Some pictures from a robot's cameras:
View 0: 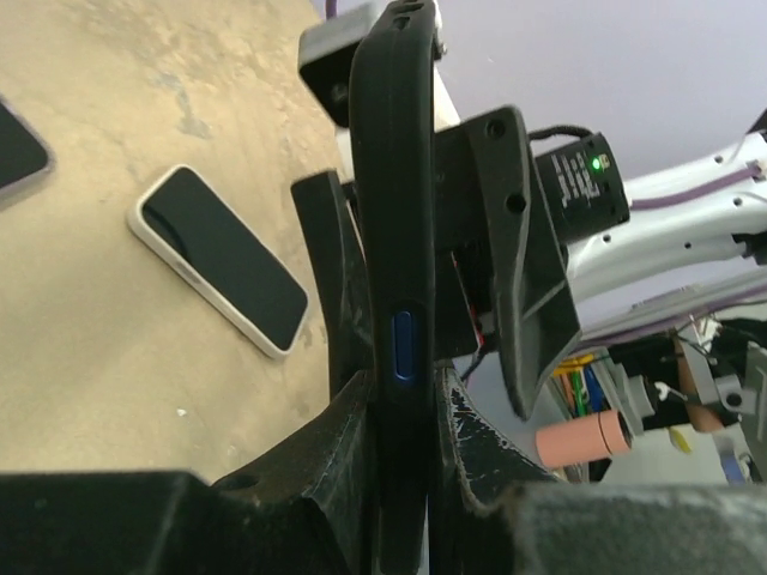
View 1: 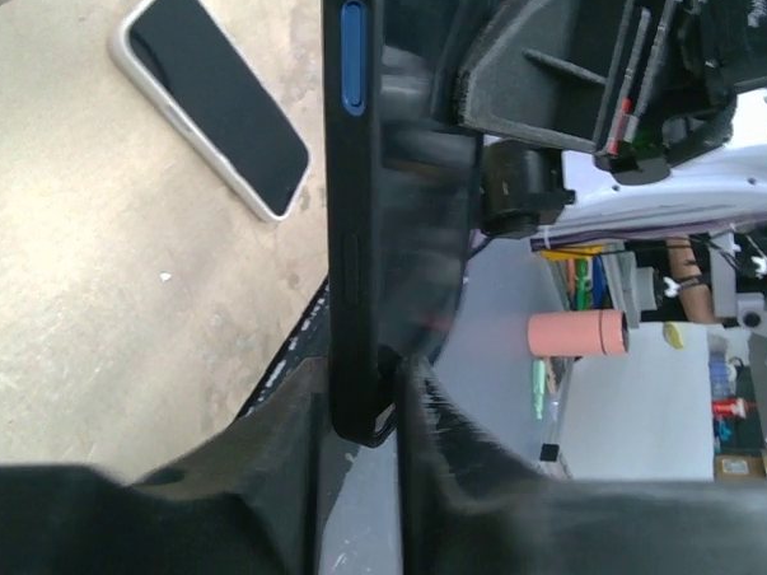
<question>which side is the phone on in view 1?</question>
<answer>left</answer>
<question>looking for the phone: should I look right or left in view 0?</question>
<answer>left</answer>
